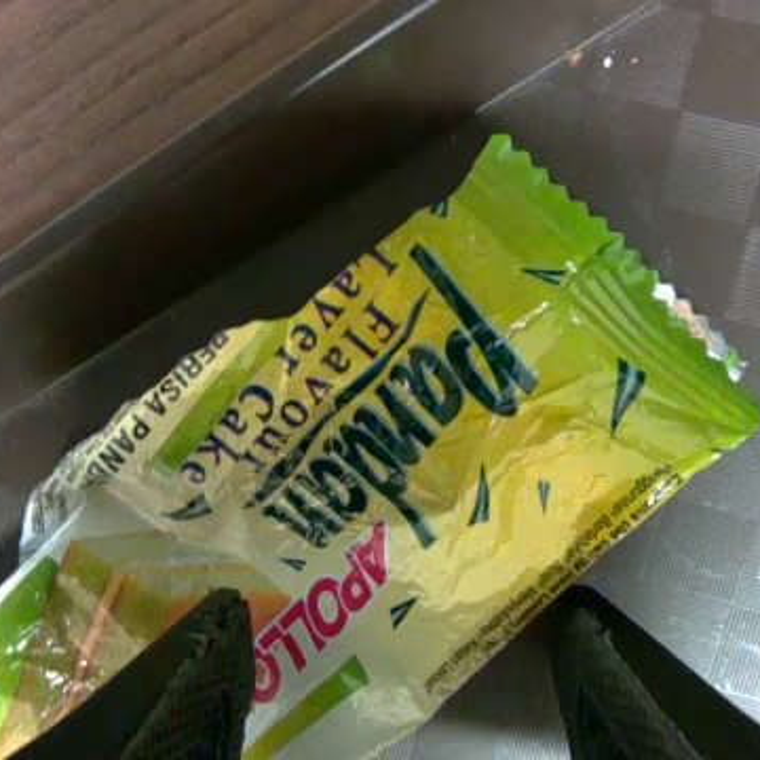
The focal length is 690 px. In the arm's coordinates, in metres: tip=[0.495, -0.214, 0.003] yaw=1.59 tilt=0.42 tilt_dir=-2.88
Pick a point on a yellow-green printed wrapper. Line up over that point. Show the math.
Yellow-green printed wrapper: pixel (416, 442)
Spot straight below the gripper: (388, 624)
Offset right in the image ≈ 0.005 m
Offset up in the image ≈ 0.027 m
Image right, in the arm's axes = (cos(yaw), sin(yaw)) = (cos(1.59), sin(1.59)) = (-0.019, 1.000)
Image up, in the arm's axes = (-sin(yaw), cos(yaw)) = (-1.000, -0.019)
Move = offset right × image right + offset up × image up = 0.005 × (-0.019, 1.000) + 0.027 × (-1.000, -0.019) = (-0.027, 0.004) m
Target = tip + move = (0.495, -0.214) + (-0.027, 0.004) = (0.468, -0.210) m
Length of the move = √((-0.027)² + 0.004²) = 0.027 m
Lined up before moving (within 0.02 m)? 0.027 ≥ 0.02, so no
